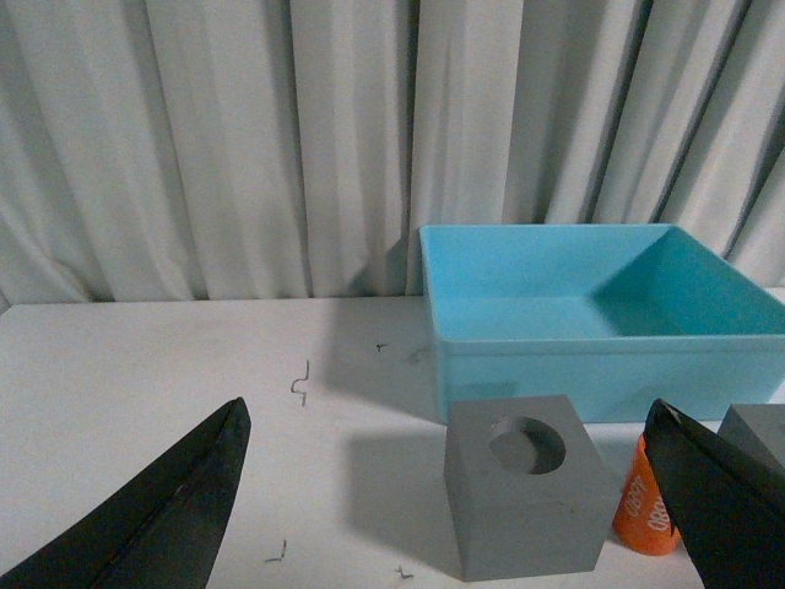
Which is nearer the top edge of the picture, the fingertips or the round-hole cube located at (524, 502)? the fingertips
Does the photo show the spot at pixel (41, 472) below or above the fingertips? below
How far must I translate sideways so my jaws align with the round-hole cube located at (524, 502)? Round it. right: 7 cm
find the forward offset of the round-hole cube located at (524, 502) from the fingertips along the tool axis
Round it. 11 cm
